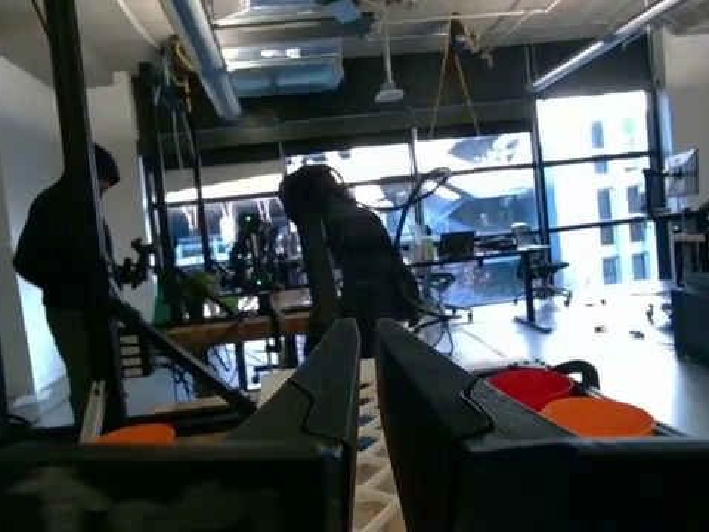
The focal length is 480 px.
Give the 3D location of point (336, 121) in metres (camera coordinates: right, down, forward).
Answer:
(-0.195, -1.496, 4.995)

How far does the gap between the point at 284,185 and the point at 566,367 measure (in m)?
0.562

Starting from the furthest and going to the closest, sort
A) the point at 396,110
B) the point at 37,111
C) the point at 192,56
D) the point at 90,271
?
the point at 396,110, the point at 37,111, the point at 192,56, the point at 90,271

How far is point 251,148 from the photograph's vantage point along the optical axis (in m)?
4.938

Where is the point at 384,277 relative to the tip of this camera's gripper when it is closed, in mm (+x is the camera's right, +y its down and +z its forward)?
(32, -4, 490)

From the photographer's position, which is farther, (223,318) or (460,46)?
(460,46)

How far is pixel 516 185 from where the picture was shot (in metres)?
5.147

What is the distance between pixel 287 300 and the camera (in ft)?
6.257

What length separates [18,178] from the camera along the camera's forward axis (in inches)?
138.15

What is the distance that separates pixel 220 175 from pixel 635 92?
4.382m

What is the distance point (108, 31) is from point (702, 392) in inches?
189.39

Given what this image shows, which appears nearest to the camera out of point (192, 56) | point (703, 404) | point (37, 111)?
point (703, 404)

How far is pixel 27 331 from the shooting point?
11.132 ft

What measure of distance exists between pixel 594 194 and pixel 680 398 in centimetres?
277.9

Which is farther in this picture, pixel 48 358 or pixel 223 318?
pixel 48 358

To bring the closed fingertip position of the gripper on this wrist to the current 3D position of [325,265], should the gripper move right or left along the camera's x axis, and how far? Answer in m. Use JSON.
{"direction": "left", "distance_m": 0.053}

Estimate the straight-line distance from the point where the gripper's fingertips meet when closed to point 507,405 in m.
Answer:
0.044

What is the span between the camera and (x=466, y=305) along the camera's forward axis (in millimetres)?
5213

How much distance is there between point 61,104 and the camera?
0.717 metres

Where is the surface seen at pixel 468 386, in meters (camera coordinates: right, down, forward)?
(0.017, 0.018, 0.075)

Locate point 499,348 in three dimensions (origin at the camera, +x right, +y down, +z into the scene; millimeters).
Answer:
(1273, 719, 4300)

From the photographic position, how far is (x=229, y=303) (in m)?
2.027

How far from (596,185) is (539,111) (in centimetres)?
97.1

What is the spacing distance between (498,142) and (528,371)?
4737 mm

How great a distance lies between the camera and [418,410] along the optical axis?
7.6 centimetres

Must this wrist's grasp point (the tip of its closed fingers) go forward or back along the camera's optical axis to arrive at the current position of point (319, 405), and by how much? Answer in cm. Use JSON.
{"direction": "back", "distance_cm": 4.2}

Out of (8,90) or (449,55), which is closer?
(8,90)
